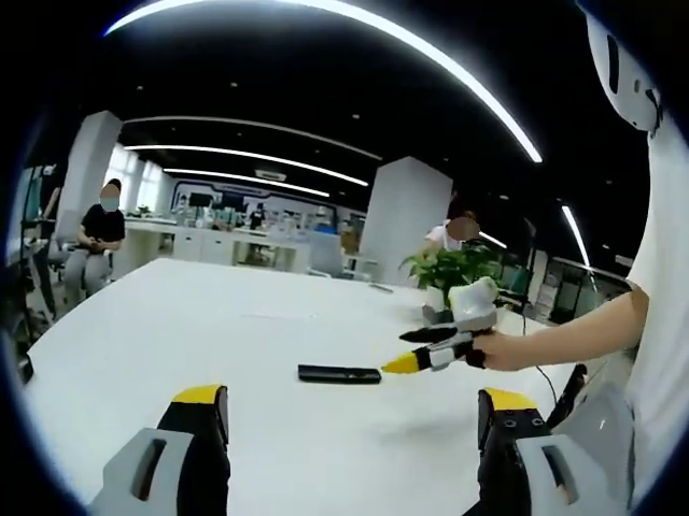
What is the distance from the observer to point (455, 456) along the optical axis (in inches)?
8.74

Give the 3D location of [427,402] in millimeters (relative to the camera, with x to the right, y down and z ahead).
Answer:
(131, 229, 353)

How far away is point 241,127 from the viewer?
261.6 centimetres

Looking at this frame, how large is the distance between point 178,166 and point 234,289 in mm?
5164

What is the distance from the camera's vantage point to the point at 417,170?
2831 millimetres

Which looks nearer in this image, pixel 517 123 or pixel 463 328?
pixel 463 328

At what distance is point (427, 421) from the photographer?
300 mm

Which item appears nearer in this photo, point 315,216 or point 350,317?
point 350,317

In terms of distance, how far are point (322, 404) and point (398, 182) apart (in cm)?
311.7

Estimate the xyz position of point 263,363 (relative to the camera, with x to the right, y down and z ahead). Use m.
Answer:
(-0.171, 0.162, 0.373)

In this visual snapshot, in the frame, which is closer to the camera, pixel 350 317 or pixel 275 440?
pixel 275 440

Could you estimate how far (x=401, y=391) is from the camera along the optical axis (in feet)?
1.239

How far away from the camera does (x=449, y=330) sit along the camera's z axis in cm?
34.5

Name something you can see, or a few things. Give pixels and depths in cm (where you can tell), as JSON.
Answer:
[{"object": "white table", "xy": [151, 323]}, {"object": "potted plant", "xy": [452, 269], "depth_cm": 76.0}, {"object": "black remote control", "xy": [339, 374], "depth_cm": 38.2}]

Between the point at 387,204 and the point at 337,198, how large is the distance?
1923 mm

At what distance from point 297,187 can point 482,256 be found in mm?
4530

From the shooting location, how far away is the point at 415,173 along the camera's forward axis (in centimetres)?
283.0

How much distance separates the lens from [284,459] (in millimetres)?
189
